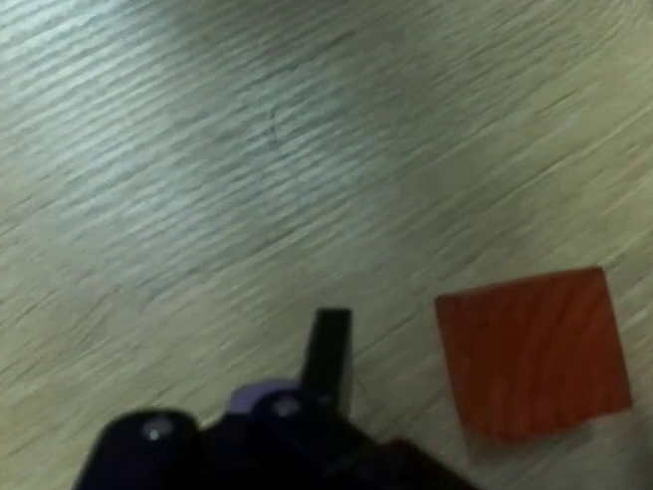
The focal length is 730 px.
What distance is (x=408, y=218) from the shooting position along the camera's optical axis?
22.3 cm

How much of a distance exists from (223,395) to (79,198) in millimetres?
70

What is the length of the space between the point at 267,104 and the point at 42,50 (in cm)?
6.5

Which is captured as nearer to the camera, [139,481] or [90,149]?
[139,481]

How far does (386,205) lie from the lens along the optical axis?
0.22 metres

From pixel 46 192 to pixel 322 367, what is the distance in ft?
0.40

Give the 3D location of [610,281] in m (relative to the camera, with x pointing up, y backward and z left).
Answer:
(-0.012, -0.225, -0.090)

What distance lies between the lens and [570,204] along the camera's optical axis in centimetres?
22.7

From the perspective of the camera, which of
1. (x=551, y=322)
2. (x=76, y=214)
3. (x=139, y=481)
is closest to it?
(x=139, y=481)

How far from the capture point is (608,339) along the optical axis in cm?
19.1

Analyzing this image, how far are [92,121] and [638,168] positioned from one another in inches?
6.65

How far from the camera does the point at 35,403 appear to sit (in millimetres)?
210

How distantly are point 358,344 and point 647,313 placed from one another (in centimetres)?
9.3

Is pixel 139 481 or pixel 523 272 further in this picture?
pixel 523 272

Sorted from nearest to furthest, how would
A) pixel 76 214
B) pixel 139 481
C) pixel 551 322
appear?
pixel 139 481 → pixel 551 322 → pixel 76 214

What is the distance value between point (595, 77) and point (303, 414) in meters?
0.17

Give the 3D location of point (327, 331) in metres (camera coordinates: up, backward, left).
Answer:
(-0.017, -0.144, 0.000)

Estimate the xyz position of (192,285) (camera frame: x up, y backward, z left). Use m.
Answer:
(-0.012, -0.217, 0.038)

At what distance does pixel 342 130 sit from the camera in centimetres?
22.5

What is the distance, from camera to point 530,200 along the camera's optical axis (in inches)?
8.91

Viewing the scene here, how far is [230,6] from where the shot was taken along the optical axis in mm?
226

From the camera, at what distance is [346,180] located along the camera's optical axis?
0.22 meters

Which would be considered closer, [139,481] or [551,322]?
[139,481]
